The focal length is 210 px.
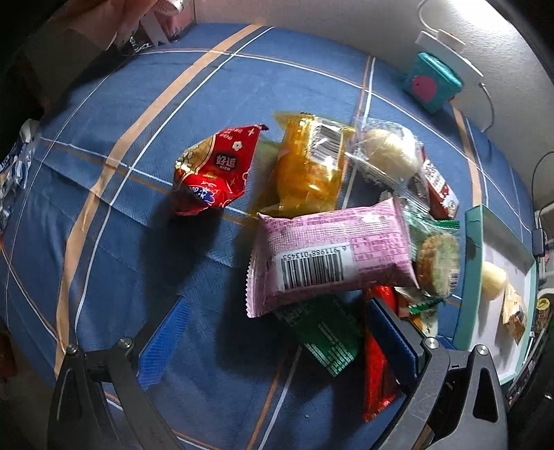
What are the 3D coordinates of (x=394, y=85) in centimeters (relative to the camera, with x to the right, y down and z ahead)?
(18.9, -24.3, 23.4)

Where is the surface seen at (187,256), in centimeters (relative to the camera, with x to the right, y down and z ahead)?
(-6.7, 1.4, 15.2)

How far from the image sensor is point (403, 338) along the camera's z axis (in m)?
0.071

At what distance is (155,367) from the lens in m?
0.066

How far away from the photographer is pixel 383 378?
0.115m

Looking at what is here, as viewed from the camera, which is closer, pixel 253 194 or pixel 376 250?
pixel 376 250

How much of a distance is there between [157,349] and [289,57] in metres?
0.346

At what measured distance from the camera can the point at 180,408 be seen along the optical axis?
0.399 ft

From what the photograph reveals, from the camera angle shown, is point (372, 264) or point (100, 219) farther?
point (100, 219)

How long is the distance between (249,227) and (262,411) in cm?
15.1

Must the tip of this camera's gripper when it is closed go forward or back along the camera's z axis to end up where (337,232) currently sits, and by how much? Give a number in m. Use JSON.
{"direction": "back", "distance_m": 0.021}

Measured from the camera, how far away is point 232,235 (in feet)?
0.522

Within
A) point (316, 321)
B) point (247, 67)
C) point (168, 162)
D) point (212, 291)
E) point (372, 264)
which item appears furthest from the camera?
point (247, 67)

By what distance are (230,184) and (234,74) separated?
0.598 feet

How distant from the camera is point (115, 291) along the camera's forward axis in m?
0.139

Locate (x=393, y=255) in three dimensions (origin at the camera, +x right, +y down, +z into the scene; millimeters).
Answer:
(64, 10, 104)

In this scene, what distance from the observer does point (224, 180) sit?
135 millimetres

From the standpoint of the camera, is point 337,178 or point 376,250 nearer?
point 376,250

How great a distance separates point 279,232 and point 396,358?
8.7cm

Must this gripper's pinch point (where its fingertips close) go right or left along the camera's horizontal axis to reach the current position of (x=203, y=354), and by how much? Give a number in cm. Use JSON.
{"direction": "left", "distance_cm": 5.4}

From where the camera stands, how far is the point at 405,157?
0.138 metres

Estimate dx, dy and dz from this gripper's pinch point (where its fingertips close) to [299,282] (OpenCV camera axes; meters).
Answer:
(0.012, -0.012, -0.024)

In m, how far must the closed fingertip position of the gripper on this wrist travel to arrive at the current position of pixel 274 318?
0.030

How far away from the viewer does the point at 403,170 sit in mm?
142

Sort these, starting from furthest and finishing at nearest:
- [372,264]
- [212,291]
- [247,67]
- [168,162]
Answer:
[247,67], [168,162], [212,291], [372,264]

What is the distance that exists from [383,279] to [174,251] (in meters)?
0.147

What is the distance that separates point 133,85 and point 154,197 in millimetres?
213
